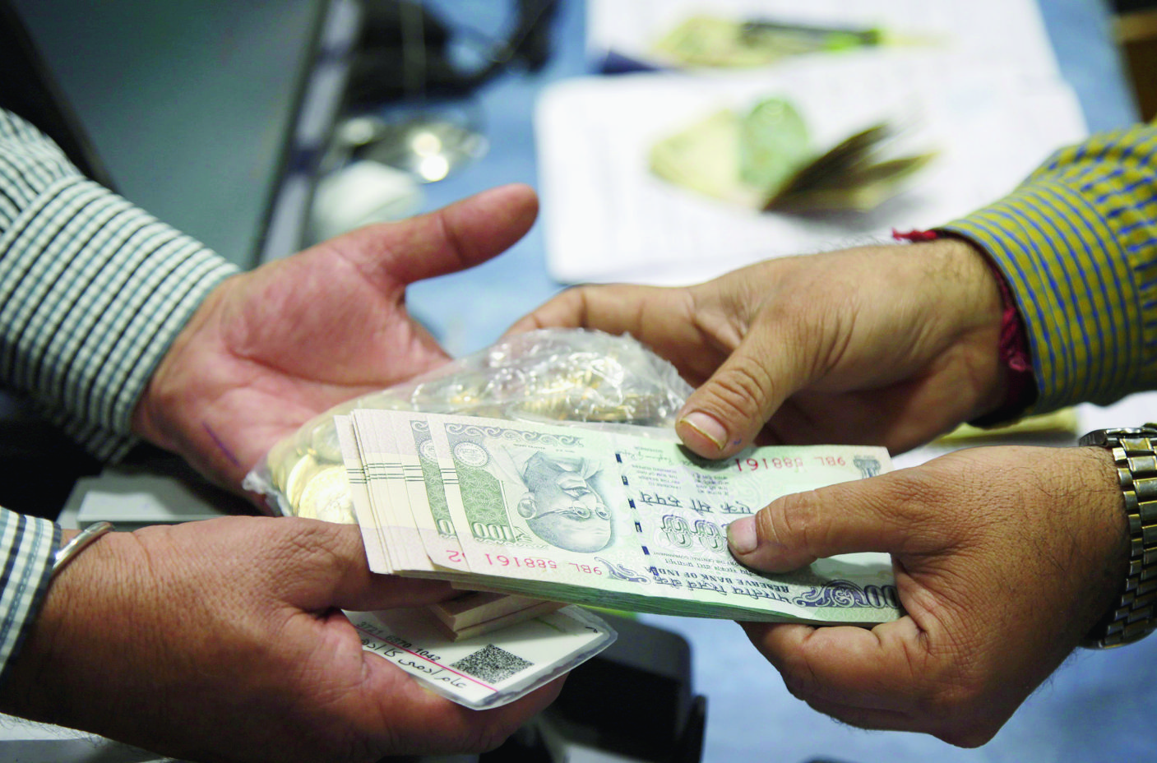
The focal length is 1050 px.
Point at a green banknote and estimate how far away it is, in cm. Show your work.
Pixel: (628, 517)
Endpoints: (346, 457), (887, 563)
Apparent size = √((887 - 346)² + (563 - 457)²) = 551 px
Actual size ≈ 15.2 cm
Depth = focal length × actual size / apparent size = 1050 × 15.2 / 551 = 29.0 cm
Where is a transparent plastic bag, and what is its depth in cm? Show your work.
Pixel: (494, 395)
Endpoints: (247, 478), (657, 356)
Apparent size = √((657 - 247)² + (478 - 356)²) = 428 px
Actual size ≈ 13.8 cm
Depth = focal length × actual size / apparent size = 1050 × 13.8 / 428 = 33.9 cm
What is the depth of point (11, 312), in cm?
35.9
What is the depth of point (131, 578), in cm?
25.1
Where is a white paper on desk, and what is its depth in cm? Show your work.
Pixel: (830, 104)
Endpoints: (543, 196), (1080, 118)
Apparent size = √((1080 - 543)² + (196 - 118)²) = 543 px
Actual size ≈ 27.5 cm
Depth = focal length × actual size / apparent size = 1050 × 27.5 / 543 = 53.2 cm
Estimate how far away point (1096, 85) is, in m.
0.56
